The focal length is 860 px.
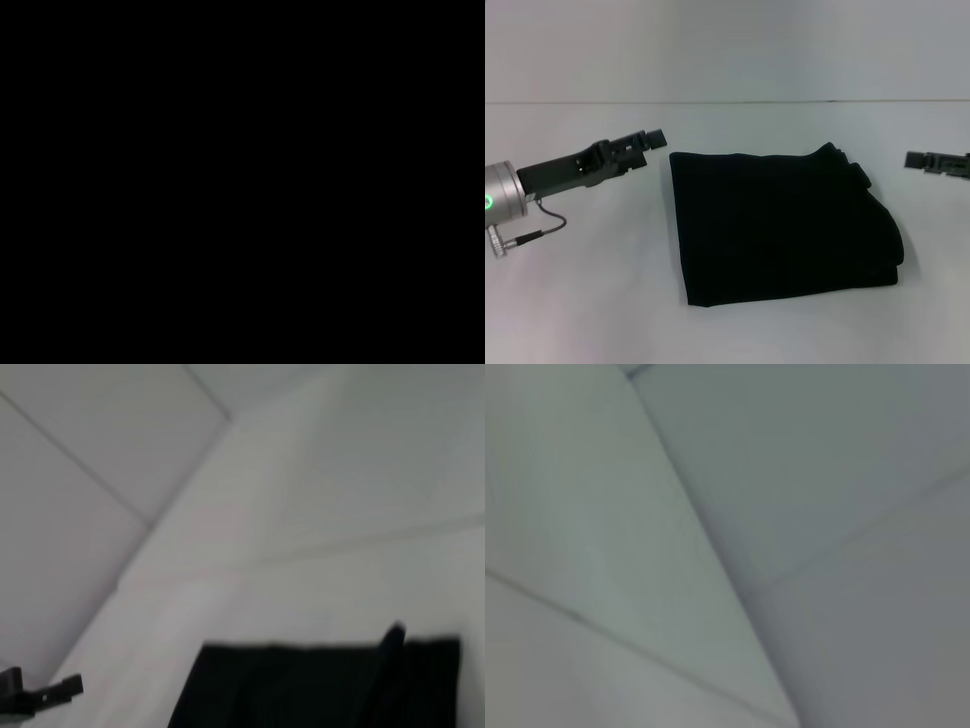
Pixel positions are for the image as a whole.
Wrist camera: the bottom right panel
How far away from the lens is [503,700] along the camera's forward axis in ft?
1.304

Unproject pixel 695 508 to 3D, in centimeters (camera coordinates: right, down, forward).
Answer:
(-3.7, -4.5, 102.7)

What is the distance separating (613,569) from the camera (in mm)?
642

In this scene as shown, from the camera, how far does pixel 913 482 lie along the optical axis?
3.092 ft

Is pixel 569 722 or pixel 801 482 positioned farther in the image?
pixel 801 482

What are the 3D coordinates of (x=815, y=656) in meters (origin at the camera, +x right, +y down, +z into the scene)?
(0.091, 0.115, 0.931)

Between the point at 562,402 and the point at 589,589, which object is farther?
the point at 562,402

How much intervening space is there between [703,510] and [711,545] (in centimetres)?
4.7

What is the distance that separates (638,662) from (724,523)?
0.444 m

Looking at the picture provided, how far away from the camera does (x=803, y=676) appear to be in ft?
3.051

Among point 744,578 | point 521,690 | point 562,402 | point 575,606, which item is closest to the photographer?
point 521,690

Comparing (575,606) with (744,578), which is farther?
(744,578)

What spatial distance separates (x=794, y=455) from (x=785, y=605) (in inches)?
6.84

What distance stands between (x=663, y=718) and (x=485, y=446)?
0.691ft

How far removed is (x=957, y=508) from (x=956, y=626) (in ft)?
0.399

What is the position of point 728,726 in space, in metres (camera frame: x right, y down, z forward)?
(0.000, 0.139, 0.688)

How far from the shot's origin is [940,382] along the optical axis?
0.960 metres

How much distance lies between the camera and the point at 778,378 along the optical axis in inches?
40.61

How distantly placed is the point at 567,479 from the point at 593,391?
0.271 meters

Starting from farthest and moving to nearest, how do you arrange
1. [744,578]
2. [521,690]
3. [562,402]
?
1. [744,578]
2. [562,402]
3. [521,690]

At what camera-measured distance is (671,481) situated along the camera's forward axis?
1005 mm

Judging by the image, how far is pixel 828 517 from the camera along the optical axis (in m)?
0.967

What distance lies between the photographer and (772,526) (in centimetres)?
98.9
